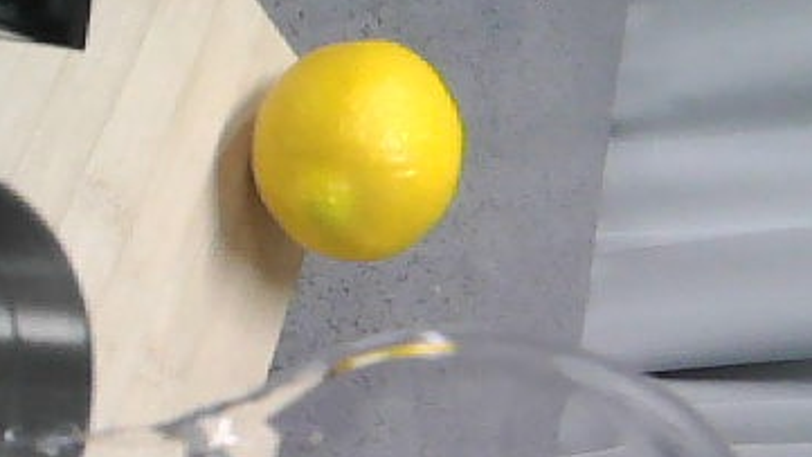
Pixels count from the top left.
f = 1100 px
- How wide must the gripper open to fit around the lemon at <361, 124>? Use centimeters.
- 6.5 centimetres
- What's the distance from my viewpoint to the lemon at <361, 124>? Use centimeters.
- 31.8 centimetres
